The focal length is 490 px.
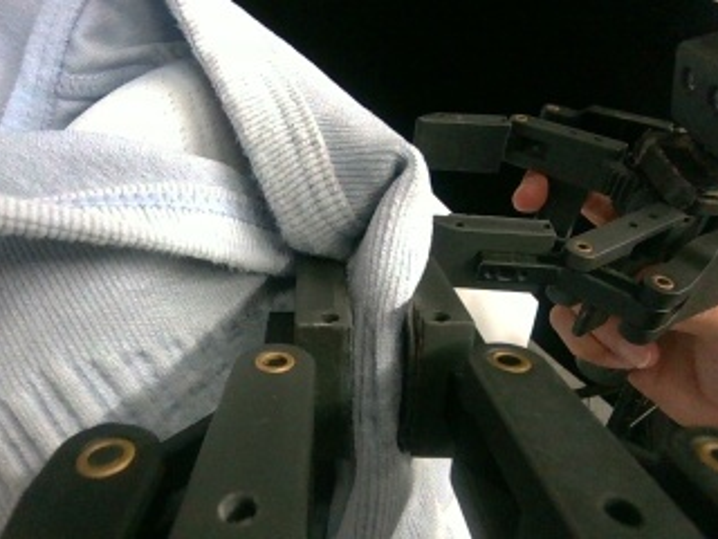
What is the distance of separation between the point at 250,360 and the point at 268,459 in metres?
0.020

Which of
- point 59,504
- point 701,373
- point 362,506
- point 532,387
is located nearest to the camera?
point 59,504

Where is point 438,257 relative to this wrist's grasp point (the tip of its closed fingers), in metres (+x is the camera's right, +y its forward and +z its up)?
(0.026, 0.046, 0.012)

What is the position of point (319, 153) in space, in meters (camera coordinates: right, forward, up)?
(-0.008, 0.100, 0.024)

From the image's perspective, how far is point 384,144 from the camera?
0.104 metres

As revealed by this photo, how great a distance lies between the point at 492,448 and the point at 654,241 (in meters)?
0.135

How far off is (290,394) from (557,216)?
0.193m

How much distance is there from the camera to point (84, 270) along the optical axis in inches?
3.55

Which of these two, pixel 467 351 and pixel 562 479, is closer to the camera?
pixel 562 479

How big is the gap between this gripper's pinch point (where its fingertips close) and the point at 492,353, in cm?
4.1

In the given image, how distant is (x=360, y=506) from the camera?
9.4cm

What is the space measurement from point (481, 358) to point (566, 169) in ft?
0.533

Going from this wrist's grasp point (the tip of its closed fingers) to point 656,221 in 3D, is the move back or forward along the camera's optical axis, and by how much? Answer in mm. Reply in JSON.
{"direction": "forward", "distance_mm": 53}

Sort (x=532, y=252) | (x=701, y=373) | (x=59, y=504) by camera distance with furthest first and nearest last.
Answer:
(x=701, y=373)
(x=532, y=252)
(x=59, y=504)

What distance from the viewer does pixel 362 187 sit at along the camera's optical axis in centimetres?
10.4

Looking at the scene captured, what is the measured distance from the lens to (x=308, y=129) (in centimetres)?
10.0

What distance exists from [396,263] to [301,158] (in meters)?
0.030

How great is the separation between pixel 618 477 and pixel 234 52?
10.1cm

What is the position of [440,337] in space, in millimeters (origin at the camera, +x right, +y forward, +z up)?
(13, 82, -11)

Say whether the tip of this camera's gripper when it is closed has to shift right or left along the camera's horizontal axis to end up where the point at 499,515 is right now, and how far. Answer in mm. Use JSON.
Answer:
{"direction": "right", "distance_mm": 19}

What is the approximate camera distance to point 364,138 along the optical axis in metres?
0.103

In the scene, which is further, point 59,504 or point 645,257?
point 645,257

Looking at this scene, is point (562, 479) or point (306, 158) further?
point (306, 158)

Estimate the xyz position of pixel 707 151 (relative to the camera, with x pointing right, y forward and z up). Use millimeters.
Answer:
(124, 184, 42)

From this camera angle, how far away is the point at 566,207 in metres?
0.225

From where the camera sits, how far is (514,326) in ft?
1.075

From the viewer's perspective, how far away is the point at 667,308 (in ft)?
0.472
